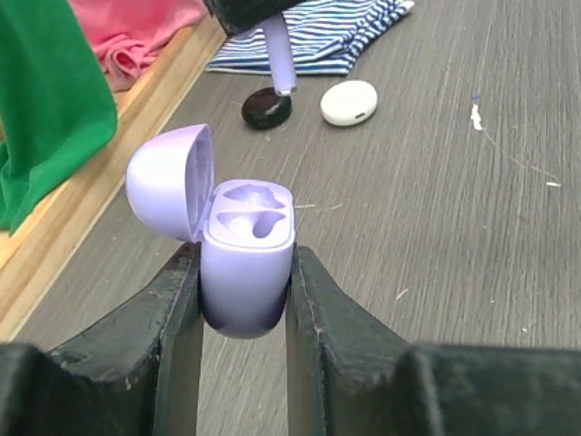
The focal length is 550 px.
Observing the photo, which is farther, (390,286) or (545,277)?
(390,286)

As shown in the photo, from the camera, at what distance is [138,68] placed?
642 mm

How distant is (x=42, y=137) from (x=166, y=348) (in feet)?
1.637

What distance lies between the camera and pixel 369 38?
1.816 ft

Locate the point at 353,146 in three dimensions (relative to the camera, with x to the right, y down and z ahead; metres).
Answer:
(0.051, -0.059, 0.455)

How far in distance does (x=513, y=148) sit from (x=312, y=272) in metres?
0.323

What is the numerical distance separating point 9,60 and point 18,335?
0.746 ft

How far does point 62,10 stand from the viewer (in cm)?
39.5

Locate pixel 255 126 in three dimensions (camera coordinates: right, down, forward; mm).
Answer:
(-33, -87, 513)

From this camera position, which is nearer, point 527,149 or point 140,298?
point 140,298

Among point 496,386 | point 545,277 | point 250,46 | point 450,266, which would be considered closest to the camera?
point 496,386

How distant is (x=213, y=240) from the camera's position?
0.114 meters

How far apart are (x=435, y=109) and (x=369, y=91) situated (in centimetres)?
5.9

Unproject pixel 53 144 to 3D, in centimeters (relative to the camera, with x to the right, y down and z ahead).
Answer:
(-23.1, -7.2, 51.3)

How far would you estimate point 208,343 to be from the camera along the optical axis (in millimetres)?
362

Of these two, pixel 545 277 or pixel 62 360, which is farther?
pixel 545 277

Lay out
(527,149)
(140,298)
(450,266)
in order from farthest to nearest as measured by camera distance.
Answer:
(527,149) → (450,266) → (140,298)

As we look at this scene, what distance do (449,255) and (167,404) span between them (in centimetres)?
29.6

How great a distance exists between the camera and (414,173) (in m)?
0.412

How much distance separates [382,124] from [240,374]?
0.787 ft

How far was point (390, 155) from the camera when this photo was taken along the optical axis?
1.422 feet

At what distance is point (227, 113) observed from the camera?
0.556m

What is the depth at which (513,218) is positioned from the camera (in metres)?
0.356
